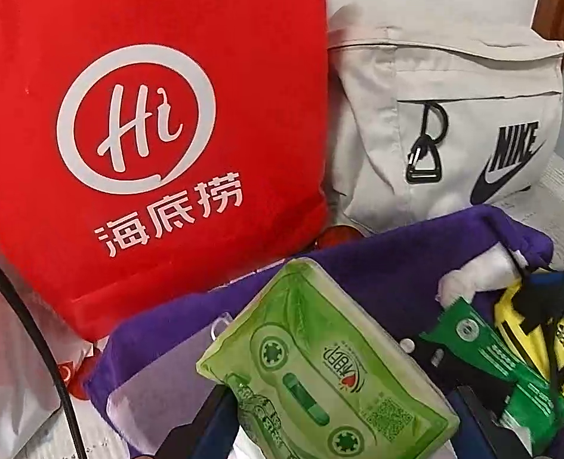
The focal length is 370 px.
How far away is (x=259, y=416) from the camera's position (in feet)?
0.316

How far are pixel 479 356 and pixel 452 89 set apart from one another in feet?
0.666

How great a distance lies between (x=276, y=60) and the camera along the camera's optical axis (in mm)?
186

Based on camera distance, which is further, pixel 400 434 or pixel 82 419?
pixel 82 419

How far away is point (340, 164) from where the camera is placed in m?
0.285

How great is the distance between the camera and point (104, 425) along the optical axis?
216 mm

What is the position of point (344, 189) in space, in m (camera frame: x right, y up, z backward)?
(0.051, 0.034, -0.303)

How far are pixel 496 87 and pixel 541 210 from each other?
0.164m

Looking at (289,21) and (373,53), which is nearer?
(289,21)

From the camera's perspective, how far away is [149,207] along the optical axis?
0.691 feet

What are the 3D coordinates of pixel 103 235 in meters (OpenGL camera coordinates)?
(-0.110, 0.000, -0.208)

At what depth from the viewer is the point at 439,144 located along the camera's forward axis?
26.4 cm

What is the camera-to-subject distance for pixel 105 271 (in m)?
0.225

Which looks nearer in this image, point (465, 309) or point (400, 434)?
point (400, 434)

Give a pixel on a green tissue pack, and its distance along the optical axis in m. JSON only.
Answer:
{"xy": [330, 408], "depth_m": 0.089}

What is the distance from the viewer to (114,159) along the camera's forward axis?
181 mm

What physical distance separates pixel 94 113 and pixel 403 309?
0.780 ft

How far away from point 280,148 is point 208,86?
0.213 ft
